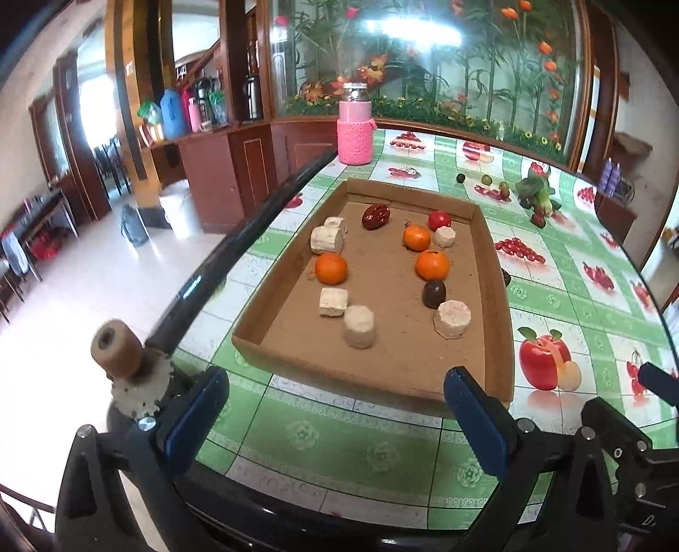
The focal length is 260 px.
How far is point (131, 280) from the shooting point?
1.376 metres

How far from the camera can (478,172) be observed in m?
0.530

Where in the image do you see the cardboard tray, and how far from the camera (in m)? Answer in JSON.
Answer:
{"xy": [494, 297], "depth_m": 0.215}

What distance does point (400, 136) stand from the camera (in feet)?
1.912

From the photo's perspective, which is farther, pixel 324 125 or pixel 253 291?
pixel 324 125

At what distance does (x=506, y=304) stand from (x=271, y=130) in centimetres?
149.1

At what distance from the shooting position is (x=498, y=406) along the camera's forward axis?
7.0 centimetres

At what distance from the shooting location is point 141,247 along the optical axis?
1.646 meters

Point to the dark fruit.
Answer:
(506, 277)

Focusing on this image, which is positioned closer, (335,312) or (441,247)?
(335,312)

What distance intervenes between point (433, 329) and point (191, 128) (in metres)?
1.757

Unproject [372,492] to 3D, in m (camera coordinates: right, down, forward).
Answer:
(0.024, 0.128, 0.130)

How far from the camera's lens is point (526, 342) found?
0.202m

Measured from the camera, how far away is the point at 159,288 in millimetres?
1312

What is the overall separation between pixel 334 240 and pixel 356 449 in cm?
19.8

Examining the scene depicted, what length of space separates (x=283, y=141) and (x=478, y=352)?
147.8 centimetres

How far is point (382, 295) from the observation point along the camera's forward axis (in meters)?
0.245

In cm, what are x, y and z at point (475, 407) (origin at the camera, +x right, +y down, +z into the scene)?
(4.9, 4.0, 7.5)

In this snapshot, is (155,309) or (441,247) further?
(155,309)
